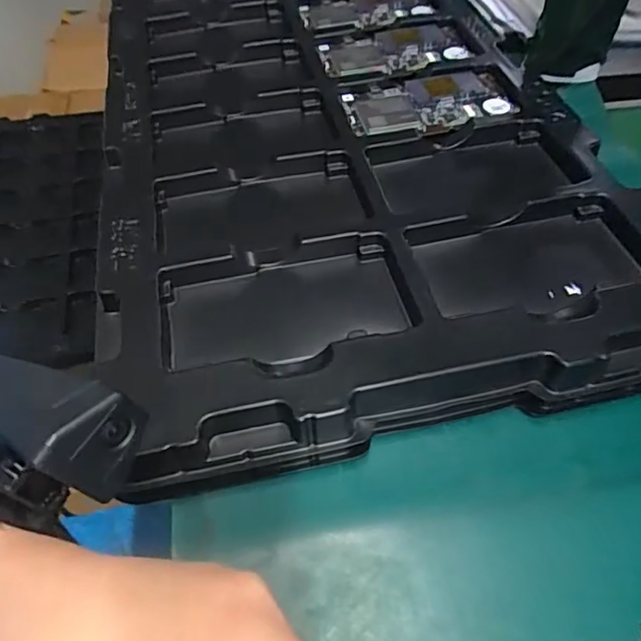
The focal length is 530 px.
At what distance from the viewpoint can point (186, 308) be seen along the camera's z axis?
0.997ft

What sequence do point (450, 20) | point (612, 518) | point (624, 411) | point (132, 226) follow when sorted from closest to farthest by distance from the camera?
point (612, 518) → point (624, 411) → point (132, 226) → point (450, 20)

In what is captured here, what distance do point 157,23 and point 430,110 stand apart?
0.929 ft

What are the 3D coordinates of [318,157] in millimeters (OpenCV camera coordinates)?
(-1, -112, 365)

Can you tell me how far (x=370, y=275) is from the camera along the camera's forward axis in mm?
320

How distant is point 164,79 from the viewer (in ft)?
1.506

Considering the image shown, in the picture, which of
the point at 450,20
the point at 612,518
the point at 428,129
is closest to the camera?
the point at 612,518

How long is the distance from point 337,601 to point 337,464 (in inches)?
2.33

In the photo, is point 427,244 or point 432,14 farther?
point 432,14

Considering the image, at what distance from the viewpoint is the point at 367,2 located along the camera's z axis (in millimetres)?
525

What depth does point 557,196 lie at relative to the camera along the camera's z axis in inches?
13.03

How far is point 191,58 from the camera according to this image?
45.6cm

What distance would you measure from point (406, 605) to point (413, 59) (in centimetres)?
41.0

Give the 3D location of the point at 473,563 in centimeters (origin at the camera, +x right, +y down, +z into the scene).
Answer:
(6.6, 10.5, 23.0)

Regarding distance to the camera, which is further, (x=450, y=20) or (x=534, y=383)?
(x=450, y=20)

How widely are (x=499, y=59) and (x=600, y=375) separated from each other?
0.300 m

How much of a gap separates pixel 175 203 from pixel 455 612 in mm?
288

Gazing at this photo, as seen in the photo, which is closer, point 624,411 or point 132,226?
point 624,411

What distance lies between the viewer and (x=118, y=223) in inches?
12.47

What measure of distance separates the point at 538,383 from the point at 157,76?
0.395 meters

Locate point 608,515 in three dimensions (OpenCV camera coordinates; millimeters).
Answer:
(131, 89, 242)

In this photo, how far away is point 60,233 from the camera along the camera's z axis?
0.737 meters

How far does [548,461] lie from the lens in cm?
25.8
